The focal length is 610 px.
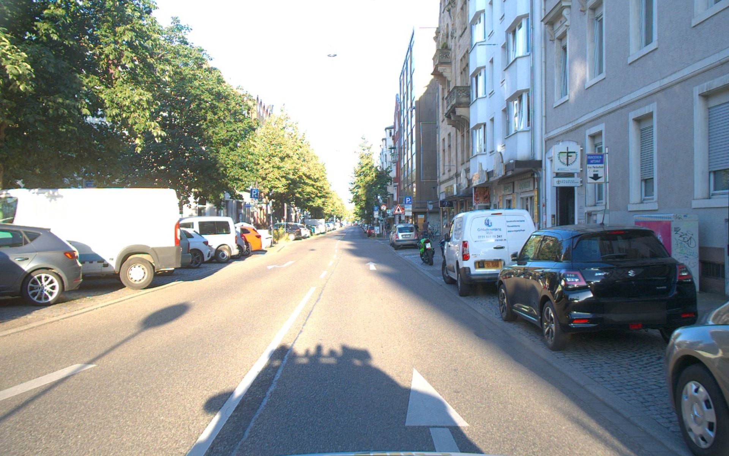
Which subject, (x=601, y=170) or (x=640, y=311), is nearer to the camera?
(x=640, y=311)

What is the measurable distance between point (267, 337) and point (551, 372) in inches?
156

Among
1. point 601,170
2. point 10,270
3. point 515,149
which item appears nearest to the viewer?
point 10,270

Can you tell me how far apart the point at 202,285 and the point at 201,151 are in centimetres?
1521

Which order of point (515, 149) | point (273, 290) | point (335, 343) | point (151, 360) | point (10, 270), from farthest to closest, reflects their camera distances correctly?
point (515, 149) > point (273, 290) > point (10, 270) > point (335, 343) > point (151, 360)

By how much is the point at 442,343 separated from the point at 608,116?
35.8ft

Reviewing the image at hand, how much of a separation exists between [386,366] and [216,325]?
3618 mm

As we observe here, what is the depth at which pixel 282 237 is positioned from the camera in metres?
56.7

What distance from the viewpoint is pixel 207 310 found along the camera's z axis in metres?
11.3

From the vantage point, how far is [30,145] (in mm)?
16259

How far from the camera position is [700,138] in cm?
1225

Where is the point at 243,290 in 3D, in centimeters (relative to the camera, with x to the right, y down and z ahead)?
(-306, 152, 1482)

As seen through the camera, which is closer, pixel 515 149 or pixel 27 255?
pixel 27 255

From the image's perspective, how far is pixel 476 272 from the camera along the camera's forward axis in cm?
1323

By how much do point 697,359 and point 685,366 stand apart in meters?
0.10

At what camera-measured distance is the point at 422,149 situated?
69842 millimetres

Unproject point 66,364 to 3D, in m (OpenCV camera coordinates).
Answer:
(-3.38, 1.48, 6.81)

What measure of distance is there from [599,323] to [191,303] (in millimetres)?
8160

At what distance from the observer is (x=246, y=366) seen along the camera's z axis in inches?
268

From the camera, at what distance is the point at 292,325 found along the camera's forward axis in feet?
32.0

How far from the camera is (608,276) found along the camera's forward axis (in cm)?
719

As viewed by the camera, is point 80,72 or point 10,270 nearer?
point 10,270

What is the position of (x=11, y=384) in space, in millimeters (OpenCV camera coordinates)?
(-3448, 1465, 5883)
